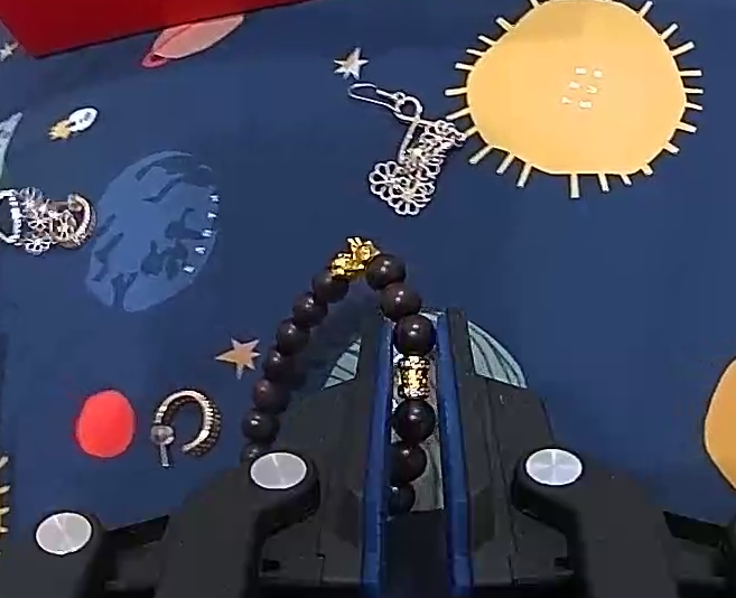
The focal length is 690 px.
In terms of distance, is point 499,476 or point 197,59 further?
point 197,59

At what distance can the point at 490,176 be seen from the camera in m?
0.175

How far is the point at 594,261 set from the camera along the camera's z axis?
158mm

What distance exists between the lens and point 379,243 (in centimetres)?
17.8

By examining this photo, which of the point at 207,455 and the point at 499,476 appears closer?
the point at 499,476

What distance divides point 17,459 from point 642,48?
0.219m

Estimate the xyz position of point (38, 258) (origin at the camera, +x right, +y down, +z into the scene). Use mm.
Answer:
(-111, -10, 215)

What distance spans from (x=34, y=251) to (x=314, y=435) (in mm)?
168

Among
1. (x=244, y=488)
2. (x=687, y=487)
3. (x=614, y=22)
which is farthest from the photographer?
(x=614, y=22)

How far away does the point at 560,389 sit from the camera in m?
0.149

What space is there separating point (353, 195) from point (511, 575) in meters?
0.134

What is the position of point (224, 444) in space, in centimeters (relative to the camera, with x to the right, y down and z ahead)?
(-3.6, 3.7, 17.0)

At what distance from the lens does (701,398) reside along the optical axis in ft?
0.452

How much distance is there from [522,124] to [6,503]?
0.185m

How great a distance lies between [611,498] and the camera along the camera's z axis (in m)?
0.070

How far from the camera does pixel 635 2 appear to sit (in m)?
0.182

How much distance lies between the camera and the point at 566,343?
15.3 centimetres

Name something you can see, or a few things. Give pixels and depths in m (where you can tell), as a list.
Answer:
- silver flower earring (412,156): 0.185 m
- small hoop earring (187,420)
- dark bead bracelet (345,342)
